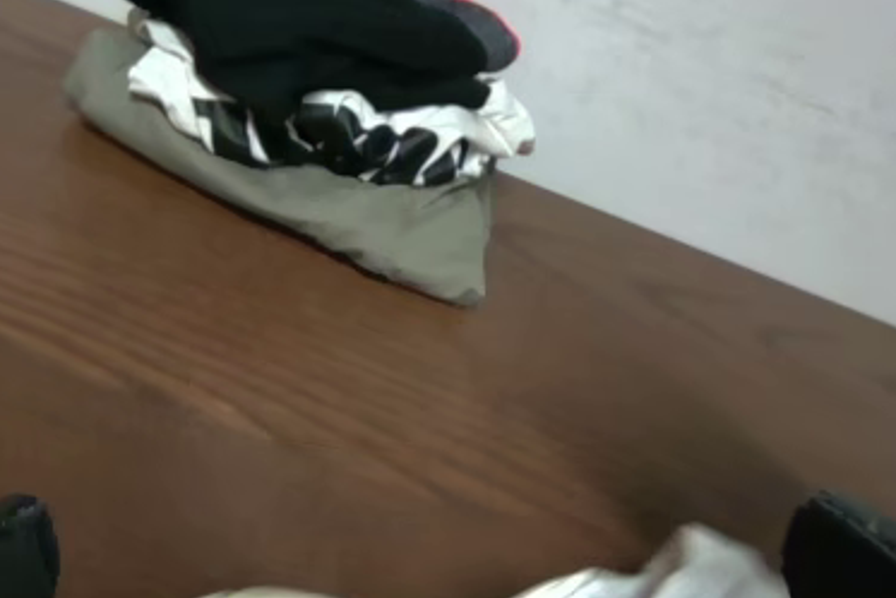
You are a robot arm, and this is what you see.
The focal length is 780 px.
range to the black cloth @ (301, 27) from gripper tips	36.6cm
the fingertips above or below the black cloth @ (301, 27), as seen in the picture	below
